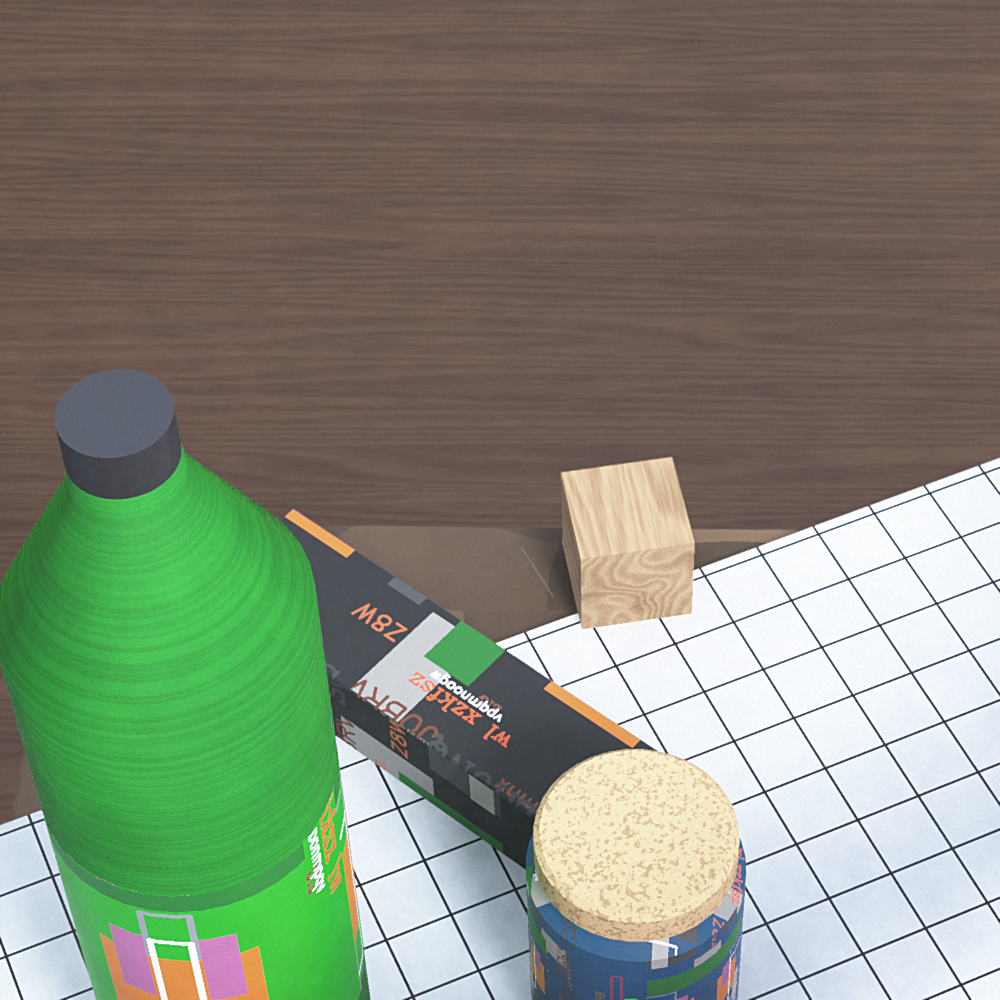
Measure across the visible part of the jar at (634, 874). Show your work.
Physical span ≈ 6.8 cm
Edge pixels: (526, 874), (745, 874)
Span in the image = 745 − 526 = 219 px
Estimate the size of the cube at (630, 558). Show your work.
Physical span ≈ 5.9 cm
Edge pixels: (617, 465), (639, 620)
Span in the image = √((639 − 617)² + (620 − 465)²) = 157 px
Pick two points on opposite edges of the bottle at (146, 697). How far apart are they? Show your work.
Physical span ≈ 8.6 cm
Edge pixels: (15, 715), (326, 673)
Span in the image = √((326 − 15)² + (715 − 673)²) = 314 px
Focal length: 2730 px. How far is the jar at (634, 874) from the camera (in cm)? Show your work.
Depth = focal length × physical span / span in the image = 2730 × 6.8 / 219 = 84.8 cm
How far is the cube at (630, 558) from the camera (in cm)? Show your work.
Depth = focal length × physical span / span in the image = 2730 × 5.9 / 157 = 102.6 cm
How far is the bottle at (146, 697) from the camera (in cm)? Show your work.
Depth = focal length × physical span / span in the image = 2730 × 8.6 / 314 = 74.8 cm
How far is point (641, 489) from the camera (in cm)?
101.5
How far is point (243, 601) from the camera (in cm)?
71.6
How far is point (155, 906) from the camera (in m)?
0.78
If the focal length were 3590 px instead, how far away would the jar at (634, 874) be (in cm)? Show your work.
Depth = focal length × physical span / span in the image = 3590 × 6.8 / 219 = 111.5 cm
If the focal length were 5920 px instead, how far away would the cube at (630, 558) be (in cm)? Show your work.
Depth = focal length × physical span / span in the image = 5920 × 5.9 / 157 = 222.5 cm
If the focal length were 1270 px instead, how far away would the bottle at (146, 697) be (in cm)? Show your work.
Depth = focal length × physical span / span in the image = 1270 × 8.6 / 314 = 34.8 cm
